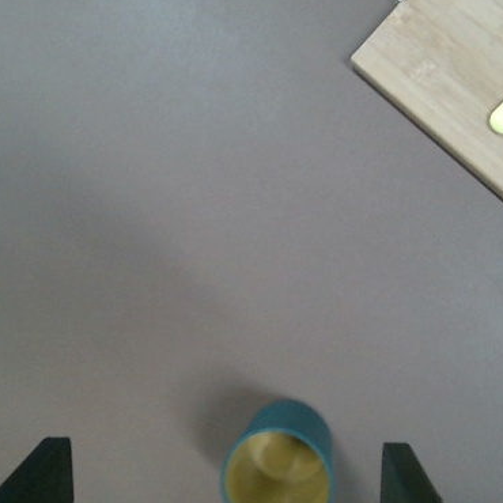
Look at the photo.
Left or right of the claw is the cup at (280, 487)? Right for the cup at (280, 487).
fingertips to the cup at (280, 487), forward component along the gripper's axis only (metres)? 0.277 metres.
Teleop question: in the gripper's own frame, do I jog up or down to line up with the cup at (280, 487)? It's down.
